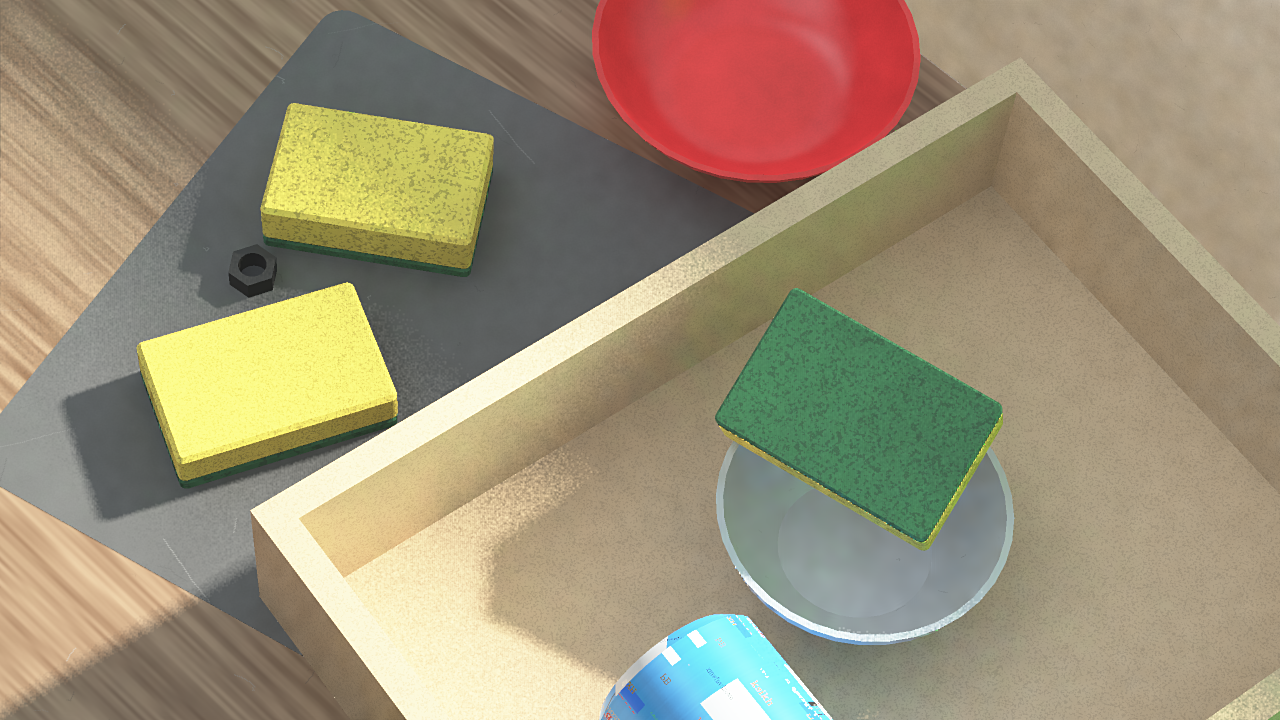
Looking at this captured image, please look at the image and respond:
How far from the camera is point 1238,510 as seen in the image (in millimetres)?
1302

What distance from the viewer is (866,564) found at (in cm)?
127.4

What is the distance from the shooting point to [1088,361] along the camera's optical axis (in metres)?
1.34

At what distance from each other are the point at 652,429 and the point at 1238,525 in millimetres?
255

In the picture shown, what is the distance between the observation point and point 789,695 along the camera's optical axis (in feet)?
3.83

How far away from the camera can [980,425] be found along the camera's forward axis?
1.21 meters

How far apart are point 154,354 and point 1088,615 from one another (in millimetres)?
410

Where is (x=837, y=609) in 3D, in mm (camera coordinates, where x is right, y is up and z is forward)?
(82, -104, 1261)

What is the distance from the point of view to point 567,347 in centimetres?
124.1

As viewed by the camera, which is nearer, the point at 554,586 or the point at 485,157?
the point at 554,586

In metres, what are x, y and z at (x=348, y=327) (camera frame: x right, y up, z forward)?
(-0.125, 0.014, 1.300)

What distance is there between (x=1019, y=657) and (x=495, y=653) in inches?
8.58

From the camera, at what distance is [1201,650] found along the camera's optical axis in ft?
4.15

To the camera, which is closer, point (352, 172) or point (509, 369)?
point (509, 369)

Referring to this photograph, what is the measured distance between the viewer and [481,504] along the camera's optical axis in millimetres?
1283

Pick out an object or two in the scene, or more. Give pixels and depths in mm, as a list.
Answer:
- bowl [758,79]: 1407 mm

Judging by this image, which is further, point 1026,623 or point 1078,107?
point 1078,107

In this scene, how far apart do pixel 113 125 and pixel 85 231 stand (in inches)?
2.32
